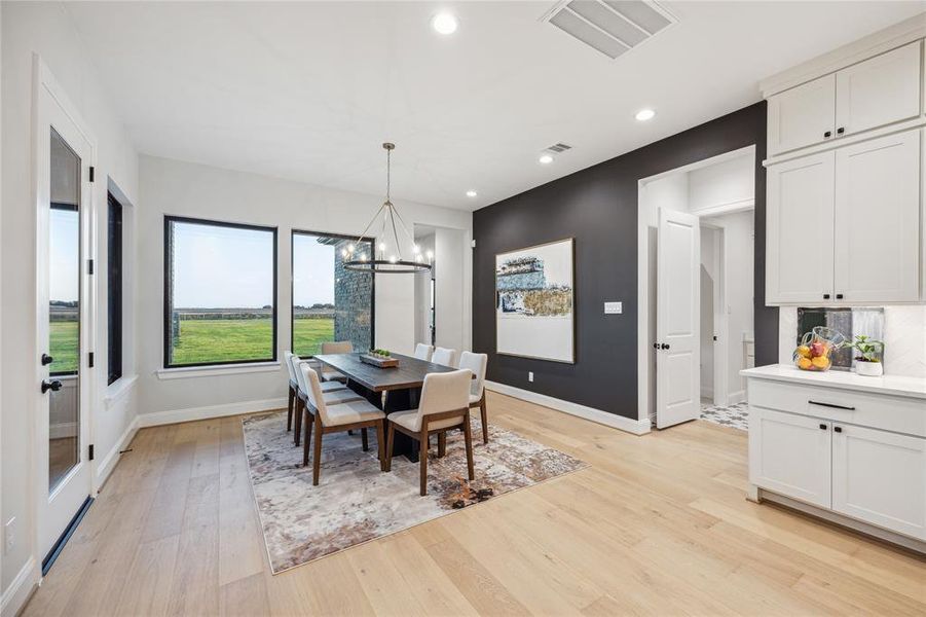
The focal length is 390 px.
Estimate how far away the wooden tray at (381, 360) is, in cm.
368.8
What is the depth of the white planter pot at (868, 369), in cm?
238.9
